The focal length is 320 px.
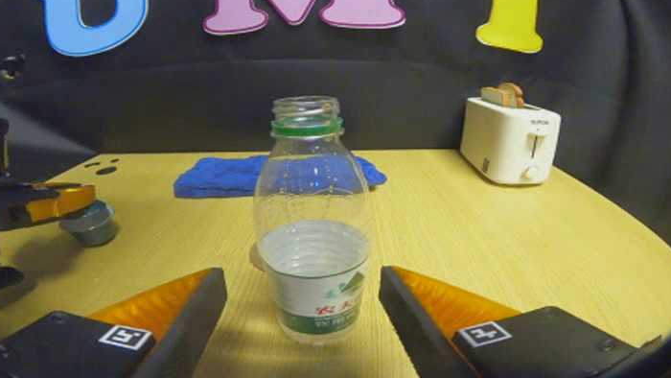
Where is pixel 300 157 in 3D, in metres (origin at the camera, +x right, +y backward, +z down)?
(-0.017, -0.152, -0.018)

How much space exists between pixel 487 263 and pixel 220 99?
0.614m

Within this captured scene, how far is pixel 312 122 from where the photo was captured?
14.6 centimetres

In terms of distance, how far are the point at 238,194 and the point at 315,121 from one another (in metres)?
0.422

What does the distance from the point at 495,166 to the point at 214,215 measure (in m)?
0.513

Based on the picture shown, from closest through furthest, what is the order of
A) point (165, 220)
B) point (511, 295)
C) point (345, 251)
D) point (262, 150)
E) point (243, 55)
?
point (345, 251)
point (511, 295)
point (165, 220)
point (243, 55)
point (262, 150)

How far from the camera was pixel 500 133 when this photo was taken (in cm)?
49.6

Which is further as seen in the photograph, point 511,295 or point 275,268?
point 511,295

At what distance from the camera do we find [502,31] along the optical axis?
0.545m

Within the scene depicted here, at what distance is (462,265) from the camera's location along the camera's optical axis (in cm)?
33.6

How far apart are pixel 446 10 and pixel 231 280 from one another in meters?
0.688

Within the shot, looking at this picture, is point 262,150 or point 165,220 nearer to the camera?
point 165,220

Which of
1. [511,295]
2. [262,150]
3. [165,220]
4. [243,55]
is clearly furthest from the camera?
[262,150]

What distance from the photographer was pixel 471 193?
0.513 m

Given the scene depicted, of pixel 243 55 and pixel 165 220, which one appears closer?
pixel 165 220

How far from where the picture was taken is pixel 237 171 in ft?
1.961

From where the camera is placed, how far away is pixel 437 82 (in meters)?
0.627

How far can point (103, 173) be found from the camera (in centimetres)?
60.5

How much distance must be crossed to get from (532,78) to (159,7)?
2.951 ft

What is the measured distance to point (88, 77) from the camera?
51.5 centimetres

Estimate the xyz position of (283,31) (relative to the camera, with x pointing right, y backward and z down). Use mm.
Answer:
(-98, -530, -357)

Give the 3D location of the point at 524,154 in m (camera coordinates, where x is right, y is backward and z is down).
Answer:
(0.360, -0.494, -0.063)

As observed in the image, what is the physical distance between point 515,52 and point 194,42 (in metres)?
0.741
